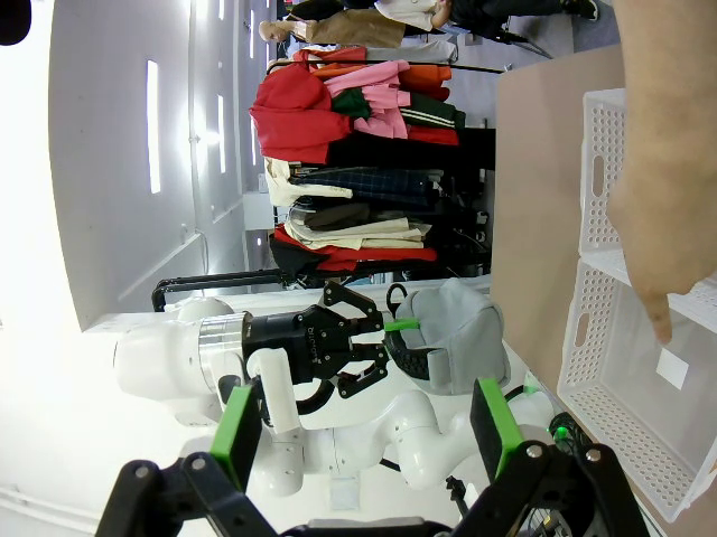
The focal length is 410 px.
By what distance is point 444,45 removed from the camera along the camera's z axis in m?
2.890

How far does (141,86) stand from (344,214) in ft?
6.358

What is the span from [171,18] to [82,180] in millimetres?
1939

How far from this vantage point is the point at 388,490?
213.1 centimetres

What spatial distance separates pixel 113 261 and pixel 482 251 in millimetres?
2465

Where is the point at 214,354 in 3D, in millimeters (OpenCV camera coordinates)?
(-146, 79, 386)

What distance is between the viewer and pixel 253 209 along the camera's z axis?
19.055 ft

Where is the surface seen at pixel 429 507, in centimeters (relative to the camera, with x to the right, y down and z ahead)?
(42.6, 141.1, 216.7)

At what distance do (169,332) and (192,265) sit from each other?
344.5 cm

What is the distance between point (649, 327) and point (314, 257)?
5.724ft

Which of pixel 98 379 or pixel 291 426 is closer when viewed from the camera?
pixel 291 426

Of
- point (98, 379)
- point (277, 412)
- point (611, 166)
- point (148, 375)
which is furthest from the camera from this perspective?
point (98, 379)

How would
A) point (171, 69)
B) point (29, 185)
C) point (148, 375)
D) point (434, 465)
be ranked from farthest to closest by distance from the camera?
point (171, 69) > point (29, 185) > point (434, 465) > point (148, 375)

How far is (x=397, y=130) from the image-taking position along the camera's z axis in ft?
5.457

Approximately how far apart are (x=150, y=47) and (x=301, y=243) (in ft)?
6.886

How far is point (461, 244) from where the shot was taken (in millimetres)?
2936

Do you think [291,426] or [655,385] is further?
[655,385]

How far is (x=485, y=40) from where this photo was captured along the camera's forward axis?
2.438 meters

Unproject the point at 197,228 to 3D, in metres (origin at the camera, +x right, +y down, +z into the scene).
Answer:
(-1.594, -0.459, 3.776)

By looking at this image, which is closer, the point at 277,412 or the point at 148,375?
the point at 277,412

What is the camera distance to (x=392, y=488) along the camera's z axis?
2130 mm

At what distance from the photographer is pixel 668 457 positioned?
35.7cm

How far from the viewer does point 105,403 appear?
6.145 ft
